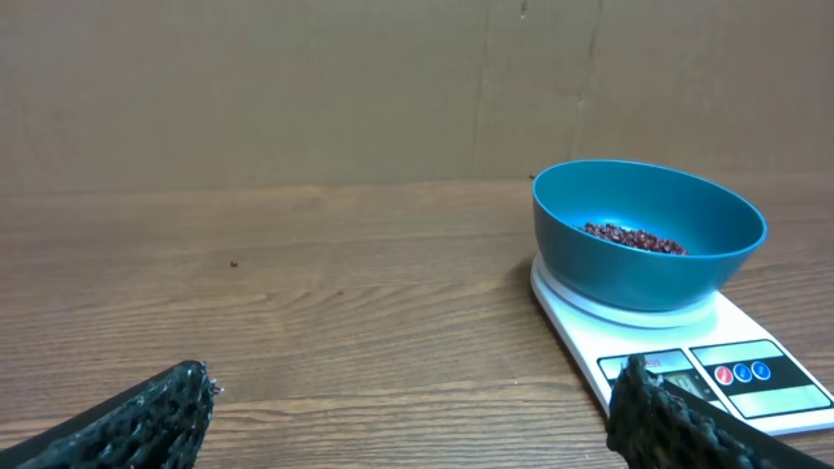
1. If the gripper moves 42 centimetres in the direction it points, is it still short of the bowl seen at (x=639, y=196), or not?
[A] No
[B] Yes
A
2. What's the approach distance from the fingertips to the scale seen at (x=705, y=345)?
[A] 35.4 centimetres
[B] 17.0 centimetres
B
3. Is the bowl left or right of the gripper, and by how much?
[A] 21.0 centimetres to the left
[B] 21.0 centimetres to the right
B
4. Relative to the gripper, is the scale on the left?
[A] No
[B] Yes
A
